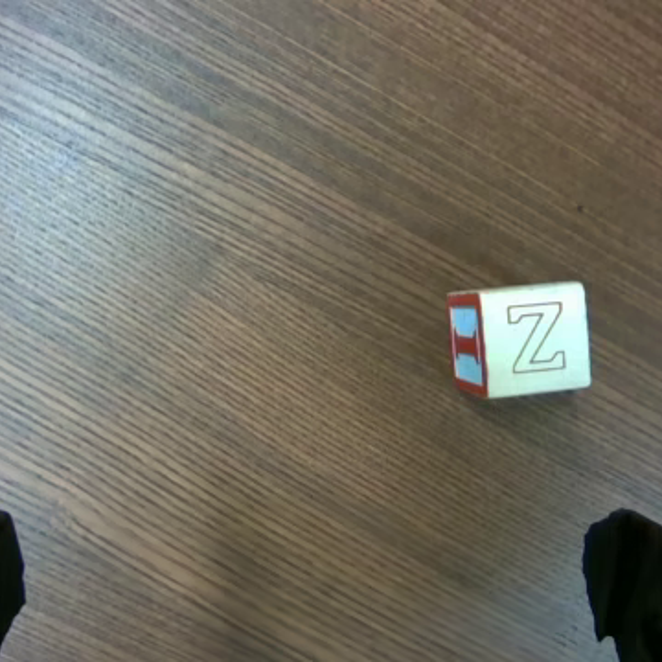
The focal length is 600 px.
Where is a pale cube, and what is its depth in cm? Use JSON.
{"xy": [519, 324], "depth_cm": 16.3}
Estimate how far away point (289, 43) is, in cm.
18.6
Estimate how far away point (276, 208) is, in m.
0.187
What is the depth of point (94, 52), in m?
0.181
